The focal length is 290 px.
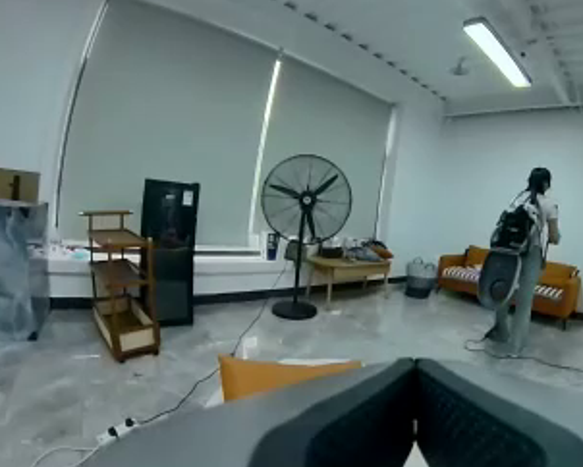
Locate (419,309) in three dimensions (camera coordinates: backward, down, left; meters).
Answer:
(-2.900, 0.860, -1.338)

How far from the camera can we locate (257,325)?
2489 mm

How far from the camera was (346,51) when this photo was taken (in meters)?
3.031

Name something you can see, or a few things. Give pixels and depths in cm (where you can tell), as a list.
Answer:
- standing fan (305, 199): 260.1 cm
- pillow (290, 377)

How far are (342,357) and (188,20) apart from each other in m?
3.251

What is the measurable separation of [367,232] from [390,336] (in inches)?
75.32

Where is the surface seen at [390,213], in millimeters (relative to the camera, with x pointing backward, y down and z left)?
(-3806, -275, -1326)

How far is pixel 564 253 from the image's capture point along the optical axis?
241.5cm

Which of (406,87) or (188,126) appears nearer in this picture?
(188,126)

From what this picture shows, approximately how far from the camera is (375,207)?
394.4 centimetres

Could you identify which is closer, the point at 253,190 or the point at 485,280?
the point at 485,280

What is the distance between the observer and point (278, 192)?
8.625ft

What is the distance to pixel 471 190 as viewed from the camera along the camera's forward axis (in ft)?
11.754

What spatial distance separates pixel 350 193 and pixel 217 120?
149.6cm

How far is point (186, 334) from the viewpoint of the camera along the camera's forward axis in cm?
221.7

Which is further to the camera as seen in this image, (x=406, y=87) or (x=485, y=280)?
(x=406, y=87)

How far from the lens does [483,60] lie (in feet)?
8.082

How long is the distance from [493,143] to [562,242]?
1.734 metres
